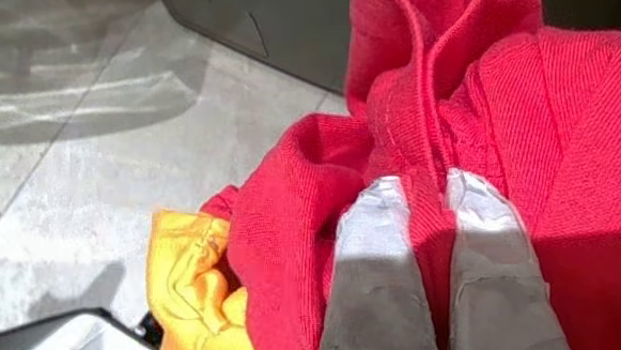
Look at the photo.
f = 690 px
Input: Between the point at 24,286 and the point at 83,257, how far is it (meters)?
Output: Just about 0.091 meters.
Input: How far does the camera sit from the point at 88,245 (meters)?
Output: It's roughly 1.002 meters from the lens.
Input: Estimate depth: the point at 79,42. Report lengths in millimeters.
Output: I'd say 1127 millimeters.
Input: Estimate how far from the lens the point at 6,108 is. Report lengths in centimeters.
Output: That's 110.4 centimeters.
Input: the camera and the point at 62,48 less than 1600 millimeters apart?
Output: Yes.
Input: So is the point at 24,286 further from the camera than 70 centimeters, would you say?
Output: Yes.
